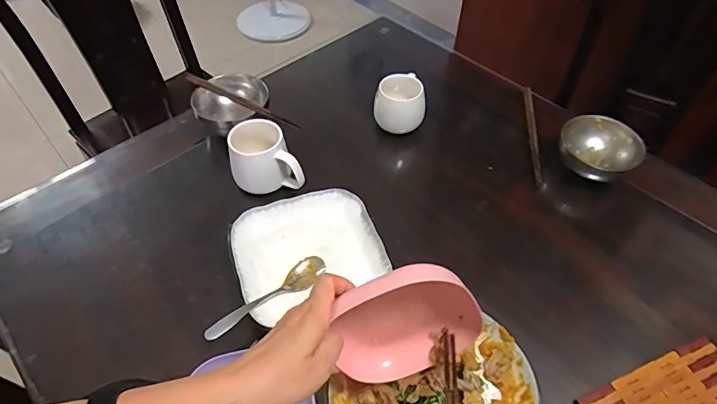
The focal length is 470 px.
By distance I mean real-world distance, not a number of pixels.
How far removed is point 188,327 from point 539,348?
1.463ft

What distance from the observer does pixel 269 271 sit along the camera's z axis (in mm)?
668

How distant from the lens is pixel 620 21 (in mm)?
1216

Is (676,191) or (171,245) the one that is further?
(676,191)

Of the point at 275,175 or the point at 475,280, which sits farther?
the point at 275,175

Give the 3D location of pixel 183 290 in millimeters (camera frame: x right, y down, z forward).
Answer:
(-238, 120, 637)

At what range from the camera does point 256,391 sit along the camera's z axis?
1.141ft

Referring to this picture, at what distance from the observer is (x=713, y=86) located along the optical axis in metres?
1.222

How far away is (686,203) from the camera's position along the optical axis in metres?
0.751

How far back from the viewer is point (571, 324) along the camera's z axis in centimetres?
60.6

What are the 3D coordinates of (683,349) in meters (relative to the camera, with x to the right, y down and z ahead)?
(0.405, 0.184, 0.585)

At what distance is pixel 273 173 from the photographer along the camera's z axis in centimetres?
71.5

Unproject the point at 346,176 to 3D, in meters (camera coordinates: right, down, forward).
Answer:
(-0.021, -0.046, 0.859)

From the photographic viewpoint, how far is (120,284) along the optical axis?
2.135 ft

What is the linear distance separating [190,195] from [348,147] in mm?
277

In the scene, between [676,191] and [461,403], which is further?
[676,191]

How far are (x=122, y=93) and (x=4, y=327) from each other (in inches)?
45.01

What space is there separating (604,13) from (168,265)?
1.217 meters

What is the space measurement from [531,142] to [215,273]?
57.0 cm

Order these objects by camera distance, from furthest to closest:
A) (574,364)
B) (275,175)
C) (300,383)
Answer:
(275,175) > (574,364) > (300,383)

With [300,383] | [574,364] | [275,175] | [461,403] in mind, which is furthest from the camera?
[275,175]

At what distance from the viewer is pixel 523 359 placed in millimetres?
529

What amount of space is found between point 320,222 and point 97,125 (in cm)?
111.1
